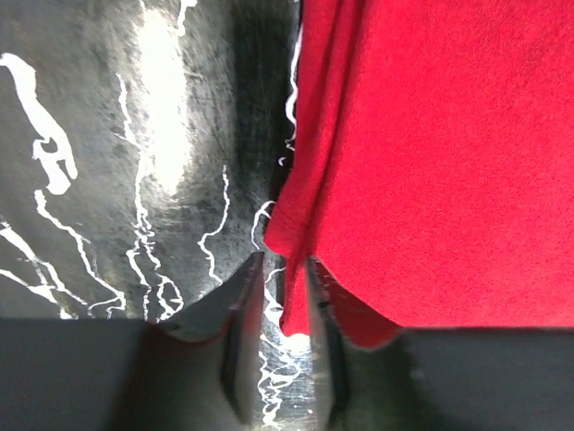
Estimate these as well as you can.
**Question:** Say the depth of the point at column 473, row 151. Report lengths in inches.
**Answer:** 5 in.

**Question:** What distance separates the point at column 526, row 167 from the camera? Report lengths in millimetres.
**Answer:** 130 mm.

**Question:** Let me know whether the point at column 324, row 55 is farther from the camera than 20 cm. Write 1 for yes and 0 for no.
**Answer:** 0

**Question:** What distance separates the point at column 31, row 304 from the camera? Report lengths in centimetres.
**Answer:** 18 cm.

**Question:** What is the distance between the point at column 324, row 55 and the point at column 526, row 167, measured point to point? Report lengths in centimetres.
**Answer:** 8 cm.

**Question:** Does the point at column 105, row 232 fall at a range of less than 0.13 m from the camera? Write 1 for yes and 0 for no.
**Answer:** 0

